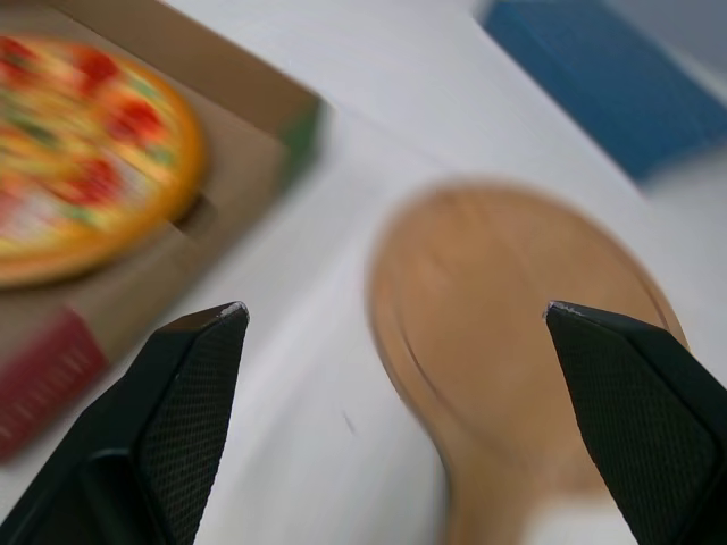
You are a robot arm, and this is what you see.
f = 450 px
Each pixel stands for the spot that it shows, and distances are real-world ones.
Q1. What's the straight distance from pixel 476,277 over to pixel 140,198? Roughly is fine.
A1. Roughly 18cm.

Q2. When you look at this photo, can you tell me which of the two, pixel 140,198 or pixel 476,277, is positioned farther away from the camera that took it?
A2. That's pixel 476,277.

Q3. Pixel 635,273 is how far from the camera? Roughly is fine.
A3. That's 29cm.

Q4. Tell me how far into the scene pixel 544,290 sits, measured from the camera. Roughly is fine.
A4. It's 26cm away.

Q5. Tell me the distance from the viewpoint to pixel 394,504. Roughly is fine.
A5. That's 19cm.

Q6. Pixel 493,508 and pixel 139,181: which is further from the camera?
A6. pixel 139,181

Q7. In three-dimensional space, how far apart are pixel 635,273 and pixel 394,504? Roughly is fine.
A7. They're about 22cm apart.

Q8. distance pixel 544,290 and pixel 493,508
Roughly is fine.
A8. I'd say 13cm.

